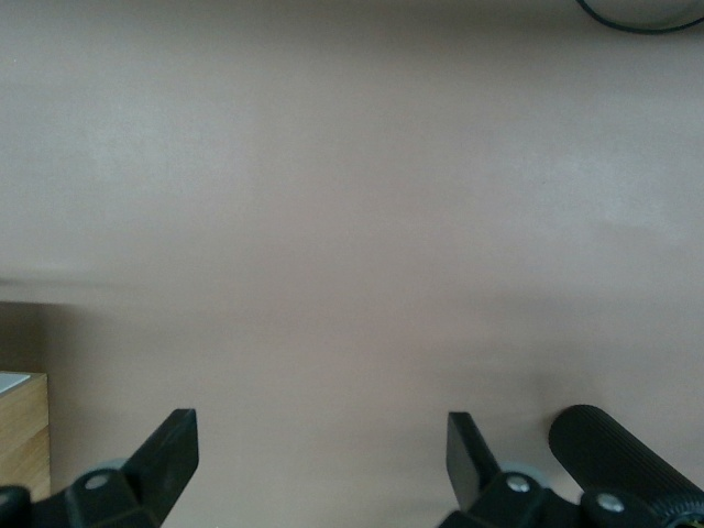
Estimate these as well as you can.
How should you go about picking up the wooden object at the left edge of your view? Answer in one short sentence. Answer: Move left until you can see all of it, then close your gripper gently on two opposite sides.
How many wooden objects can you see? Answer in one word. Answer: One
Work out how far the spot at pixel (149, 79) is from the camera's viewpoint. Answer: 530 mm
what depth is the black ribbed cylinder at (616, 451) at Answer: 500 mm
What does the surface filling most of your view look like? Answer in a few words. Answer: A plain, pale, slightly shiny surface
